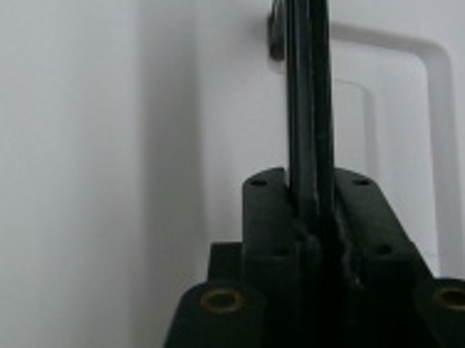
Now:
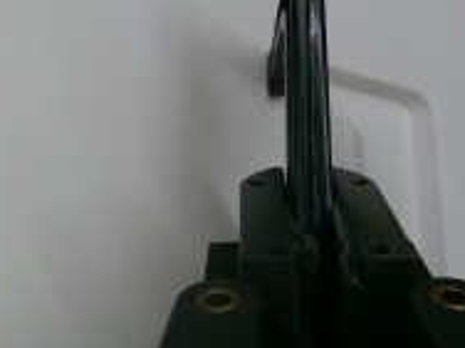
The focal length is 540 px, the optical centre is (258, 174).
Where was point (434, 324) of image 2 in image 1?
on the gripper
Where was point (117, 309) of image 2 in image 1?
out of view
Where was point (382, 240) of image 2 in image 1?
on the gripper
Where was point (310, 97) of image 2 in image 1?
moved
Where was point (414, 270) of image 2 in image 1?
on the gripper
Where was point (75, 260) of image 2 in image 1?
out of view
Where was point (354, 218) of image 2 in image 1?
on the gripper
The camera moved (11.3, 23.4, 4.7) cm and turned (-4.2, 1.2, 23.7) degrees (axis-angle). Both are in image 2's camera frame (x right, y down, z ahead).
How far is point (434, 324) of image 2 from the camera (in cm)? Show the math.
Same point in image 1: it moves with the camera, so can't triangulate
Depth ≈ 6.5 cm
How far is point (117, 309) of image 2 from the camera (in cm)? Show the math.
Same point in image 1: out of view, so can't triangulate
Depth ≈ 15.2 cm
